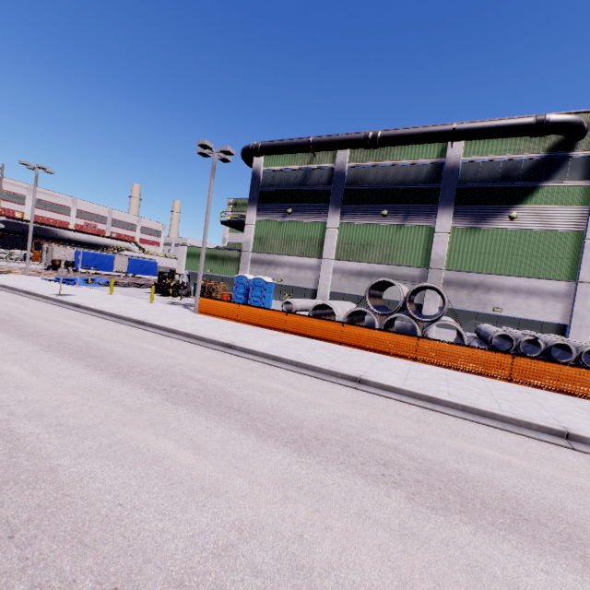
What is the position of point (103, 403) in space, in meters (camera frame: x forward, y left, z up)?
(5.86, 3.80, -2.15)

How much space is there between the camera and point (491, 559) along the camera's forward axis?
3434 millimetres

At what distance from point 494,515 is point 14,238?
79677 millimetres

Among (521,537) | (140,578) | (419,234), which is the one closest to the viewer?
(140,578)

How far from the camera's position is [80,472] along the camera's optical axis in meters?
3.91

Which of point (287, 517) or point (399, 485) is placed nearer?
point (287, 517)

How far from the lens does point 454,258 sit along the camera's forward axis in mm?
20156

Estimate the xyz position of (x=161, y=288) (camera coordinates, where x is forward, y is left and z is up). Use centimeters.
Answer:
(2795, 1262, 66)

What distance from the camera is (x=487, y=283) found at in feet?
63.4

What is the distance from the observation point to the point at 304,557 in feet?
10.3

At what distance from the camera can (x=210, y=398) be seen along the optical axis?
6.75 m

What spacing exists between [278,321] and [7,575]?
12.9 m

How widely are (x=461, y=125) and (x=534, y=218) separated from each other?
7.35 metres

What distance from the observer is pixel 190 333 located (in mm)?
12125

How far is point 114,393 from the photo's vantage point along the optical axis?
6.36 meters

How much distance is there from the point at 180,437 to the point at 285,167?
2499cm

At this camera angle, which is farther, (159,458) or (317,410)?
(317,410)

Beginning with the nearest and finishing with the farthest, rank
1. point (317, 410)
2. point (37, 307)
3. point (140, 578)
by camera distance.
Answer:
1. point (140, 578)
2. point (317, 410)
3. point (37, 307)

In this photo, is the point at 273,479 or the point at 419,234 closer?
the point at 273,479

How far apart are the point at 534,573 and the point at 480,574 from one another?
680 millimetres

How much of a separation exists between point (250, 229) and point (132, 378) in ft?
70.3

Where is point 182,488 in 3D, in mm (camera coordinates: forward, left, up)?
(3881, 1486, -2541)

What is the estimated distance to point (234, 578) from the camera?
281 cm
